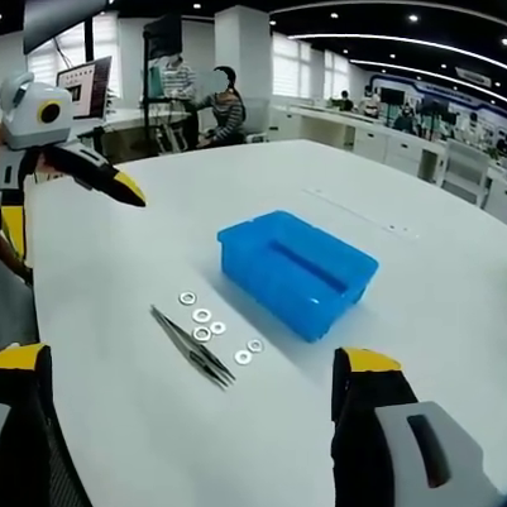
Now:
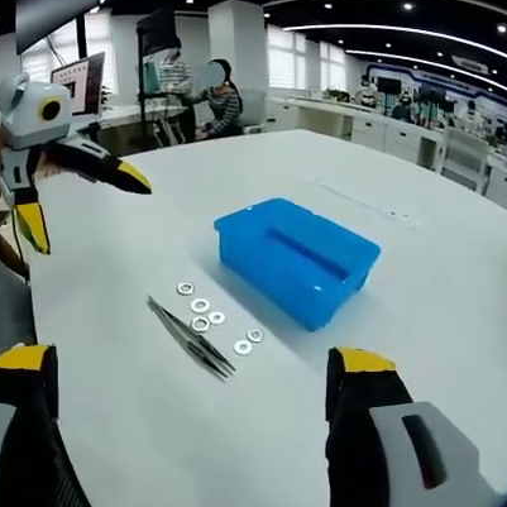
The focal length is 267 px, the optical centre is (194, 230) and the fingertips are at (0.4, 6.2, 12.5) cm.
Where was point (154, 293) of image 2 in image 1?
[157, 303]
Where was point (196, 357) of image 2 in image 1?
[197, 366]
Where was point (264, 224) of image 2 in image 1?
[266, 236]
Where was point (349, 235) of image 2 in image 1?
[348, 249]
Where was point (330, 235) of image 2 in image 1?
[329, 249]
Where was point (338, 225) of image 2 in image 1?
[337, 239]
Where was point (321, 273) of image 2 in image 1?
[320, 286]
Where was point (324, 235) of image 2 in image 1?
[323, 248]
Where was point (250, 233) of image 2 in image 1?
[252, 244]
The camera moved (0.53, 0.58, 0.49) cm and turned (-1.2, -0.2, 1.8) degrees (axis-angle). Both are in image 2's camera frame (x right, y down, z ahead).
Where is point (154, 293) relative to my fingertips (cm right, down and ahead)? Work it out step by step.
In image 1: (157, 303)
Lens distortion: small
With the camera's turn undone = (157, 303) rotated by (1.2, 0.2, -1.8) degrees = (160, 298)
Shift in x = 160 - 154 = 6 px, too small to triangulate
Depth ≈ 28.6 cm
Right of the camera ≈ -4.4 cm
Down from the camera ≈ 7.0 cm
Offset = (right, down, depth) - fingertips = (-4.4, 7.0, 28.6) - (0.4, 6.2, 12.5) = (-4.8, 0.8, 16.1) cm
Between the fingers? no
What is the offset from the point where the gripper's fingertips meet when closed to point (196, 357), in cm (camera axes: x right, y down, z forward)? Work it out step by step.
In image 1: (197, 366)
Lens distortion: too large to triangulate
Depth ≈ 21.4 cm
Right of the camera ≈ 0.1 cm
Down from the camera ≈ 11.1 cm
Offset = (right, down, depth) - fingertips = (0.1, 11.1, 21.4) - (0.4, 6.2, 12.5) = (-0.3, 4.9, 8.9) cm
Between the fingers? no
